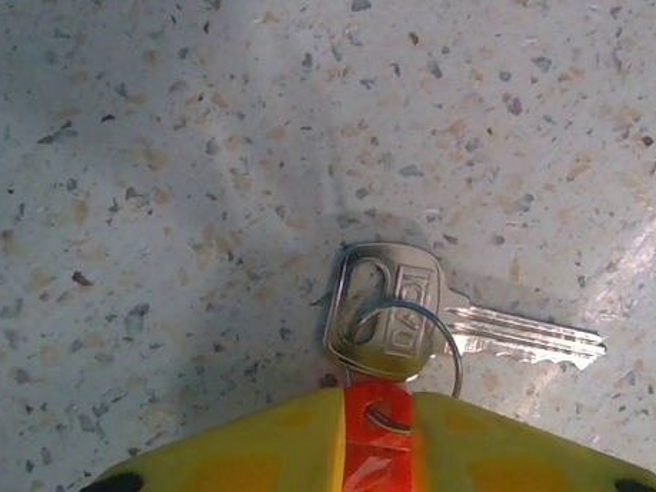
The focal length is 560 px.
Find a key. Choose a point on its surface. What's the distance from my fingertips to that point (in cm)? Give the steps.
Where the fingertips would meet: pixel (376, 421), depth ~ 9.3 cm
Key: pixel (399, 342), depth ~ 10.2 cm
Forward = object depth - fingertip depth = 10.2 - 9.3 = 0.9 cm
Right of the fingertips ~ 0.4 cm
Down from the fingertips ~ -1.1 cm
Straight-line distance = sqrt(forward**2 + right**2 + down**2) = sqrt(0.9**2 + 0.4**2 + (-1.1)**2) = 1.5 cm
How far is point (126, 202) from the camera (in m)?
0.099
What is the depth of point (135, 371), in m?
0.100
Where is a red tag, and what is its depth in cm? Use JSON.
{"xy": [376, 464], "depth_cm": 9.9}
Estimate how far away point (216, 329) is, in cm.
10.1
